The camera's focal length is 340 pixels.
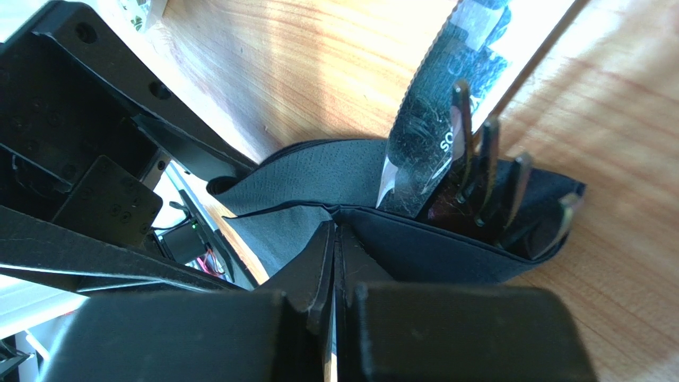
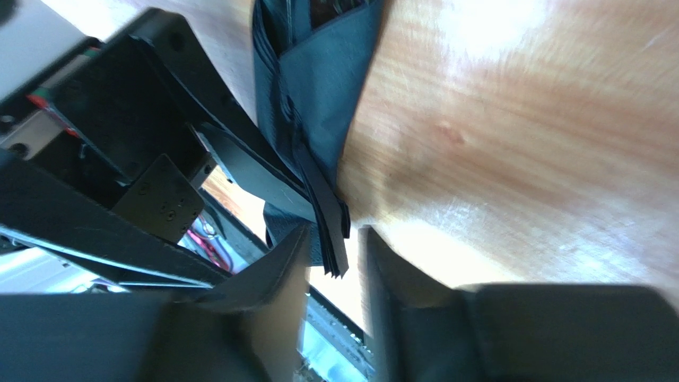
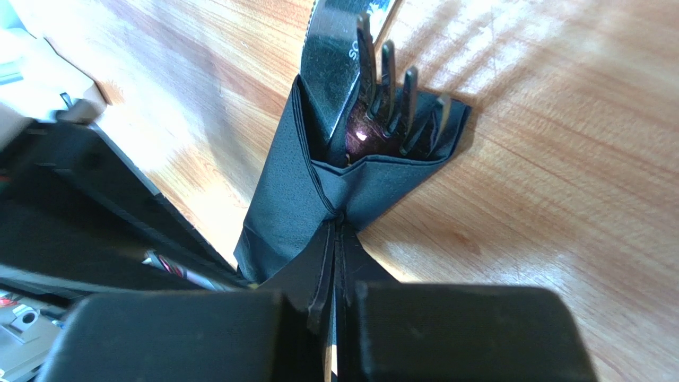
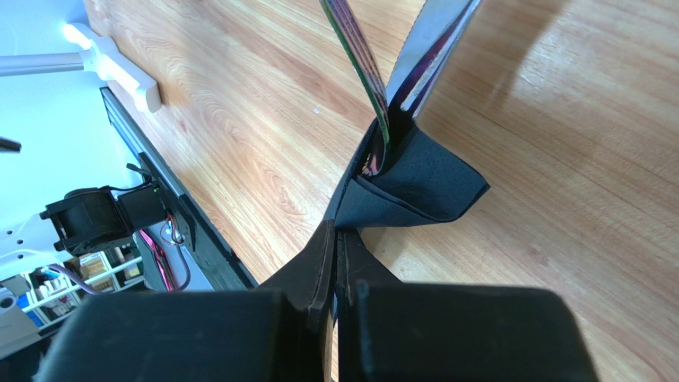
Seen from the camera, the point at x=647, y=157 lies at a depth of four inches.
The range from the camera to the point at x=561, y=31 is four inches.
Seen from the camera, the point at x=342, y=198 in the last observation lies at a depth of five inches.
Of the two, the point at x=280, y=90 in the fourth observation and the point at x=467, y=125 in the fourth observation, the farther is the point at x=280, y=90 in the fourth observation.
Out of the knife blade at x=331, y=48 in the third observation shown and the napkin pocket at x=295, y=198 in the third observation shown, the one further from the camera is the napkin pocket.
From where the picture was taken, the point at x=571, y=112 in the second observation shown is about three inches away.
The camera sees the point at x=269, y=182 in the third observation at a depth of six inches.
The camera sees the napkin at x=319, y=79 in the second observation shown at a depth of five inches.
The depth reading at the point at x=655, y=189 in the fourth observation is four inches.
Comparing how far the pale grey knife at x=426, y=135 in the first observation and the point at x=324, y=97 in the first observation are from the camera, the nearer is the pale grey knife at x=426, y=135 in the first observation.
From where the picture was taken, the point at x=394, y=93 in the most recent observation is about five inches away.
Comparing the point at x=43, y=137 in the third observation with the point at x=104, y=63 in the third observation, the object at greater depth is the point at x=104, y=63 in the third observation.
